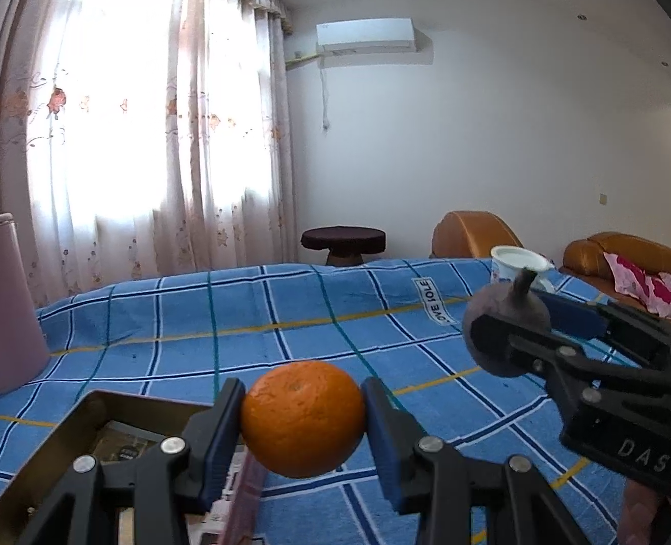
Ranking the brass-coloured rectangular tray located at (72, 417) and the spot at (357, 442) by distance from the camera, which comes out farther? It's the brass-coloured rectangular tray located at (72, 417).
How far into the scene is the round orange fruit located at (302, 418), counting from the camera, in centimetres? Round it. It's roughly 9 cm from the lens.
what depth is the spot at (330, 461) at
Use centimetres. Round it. About 9 cm.
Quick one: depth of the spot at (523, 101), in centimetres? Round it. Close to 201 cm.
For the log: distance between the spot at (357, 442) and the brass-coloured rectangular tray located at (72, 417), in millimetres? Looks like 212 mm.
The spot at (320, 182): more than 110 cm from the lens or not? Yes.
